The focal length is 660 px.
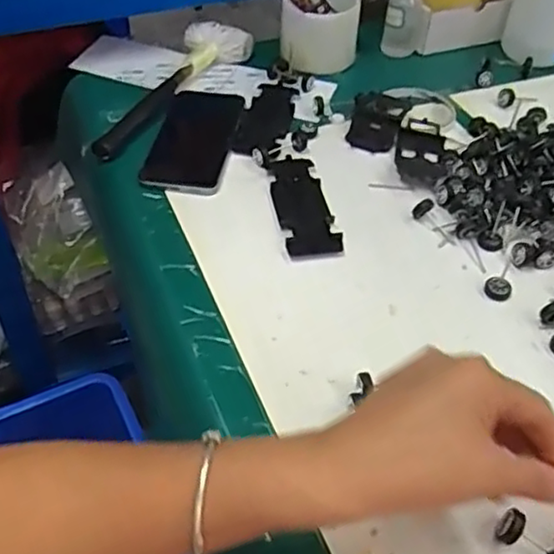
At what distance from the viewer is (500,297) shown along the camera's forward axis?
0.525m

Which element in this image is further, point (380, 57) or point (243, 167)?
point (380, 57)

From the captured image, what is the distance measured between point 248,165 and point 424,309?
0.224 m

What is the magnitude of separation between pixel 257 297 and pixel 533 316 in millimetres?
212

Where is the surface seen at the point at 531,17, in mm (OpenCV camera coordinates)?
(295, -302, 766)

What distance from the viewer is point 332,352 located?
482 mm

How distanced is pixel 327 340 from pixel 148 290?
0.594m

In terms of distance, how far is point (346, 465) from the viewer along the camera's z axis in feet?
1.029

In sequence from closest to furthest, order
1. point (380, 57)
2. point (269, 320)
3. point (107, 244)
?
point (269, 320) → point (380, 57) → point (107, 244)

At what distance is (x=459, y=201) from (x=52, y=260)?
551 millimetres

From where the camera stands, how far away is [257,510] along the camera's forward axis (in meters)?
0.312

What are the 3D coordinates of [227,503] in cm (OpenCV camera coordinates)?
(-2.3, 10.5, 31.1)

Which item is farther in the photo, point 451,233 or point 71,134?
point 71,134

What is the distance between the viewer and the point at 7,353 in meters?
1.141

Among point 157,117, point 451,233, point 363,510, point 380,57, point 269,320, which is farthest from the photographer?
point 380,57

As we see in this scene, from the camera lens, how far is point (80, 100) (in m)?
0.772

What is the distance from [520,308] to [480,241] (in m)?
0.074

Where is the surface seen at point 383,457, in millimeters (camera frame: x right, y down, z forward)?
(50, 84, 313)

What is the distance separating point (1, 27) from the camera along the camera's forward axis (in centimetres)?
67.8

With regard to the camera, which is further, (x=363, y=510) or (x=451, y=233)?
(x=451, y=233)

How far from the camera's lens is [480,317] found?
0.510 metres

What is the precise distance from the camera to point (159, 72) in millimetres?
739

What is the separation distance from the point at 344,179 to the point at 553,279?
19.9 centimetres
